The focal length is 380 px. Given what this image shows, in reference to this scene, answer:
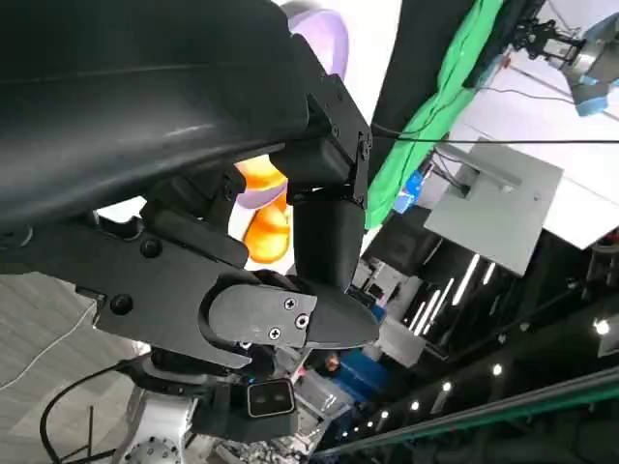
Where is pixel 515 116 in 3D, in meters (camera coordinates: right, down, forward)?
(0.730, -0.429, 1.378)

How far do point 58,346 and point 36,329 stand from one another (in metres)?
0.142

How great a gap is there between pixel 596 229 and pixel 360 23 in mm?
1545

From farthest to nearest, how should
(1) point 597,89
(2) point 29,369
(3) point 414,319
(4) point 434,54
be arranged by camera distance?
(3) point 414,319, (2) point 29,369, (1) point 597,89, (4) point 434,54

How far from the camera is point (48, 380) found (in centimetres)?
131.8

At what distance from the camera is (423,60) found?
64.4cm

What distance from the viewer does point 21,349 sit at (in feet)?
3.761

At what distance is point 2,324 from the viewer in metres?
1.033

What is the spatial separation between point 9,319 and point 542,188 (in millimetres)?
1517

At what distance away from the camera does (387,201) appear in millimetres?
701

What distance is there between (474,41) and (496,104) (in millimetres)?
855

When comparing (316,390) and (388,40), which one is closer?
(388,40)

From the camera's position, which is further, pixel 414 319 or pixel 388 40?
pixel 414 319

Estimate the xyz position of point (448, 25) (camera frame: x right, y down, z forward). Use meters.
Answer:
(0.211, -0.330, 0.595)

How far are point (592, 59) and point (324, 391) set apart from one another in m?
4.733

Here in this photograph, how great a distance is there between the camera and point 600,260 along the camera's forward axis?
8.967ft

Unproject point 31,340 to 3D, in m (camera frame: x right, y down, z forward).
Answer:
(-0.874, 0.333, 1.162)

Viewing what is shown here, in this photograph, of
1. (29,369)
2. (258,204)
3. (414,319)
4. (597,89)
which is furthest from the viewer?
(414,319)

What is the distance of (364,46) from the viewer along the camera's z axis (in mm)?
505

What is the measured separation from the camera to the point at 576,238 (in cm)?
160.1

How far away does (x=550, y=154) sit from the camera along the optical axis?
55.46 inches

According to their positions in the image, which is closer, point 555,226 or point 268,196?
point 268,196

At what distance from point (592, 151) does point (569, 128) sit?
121 mm
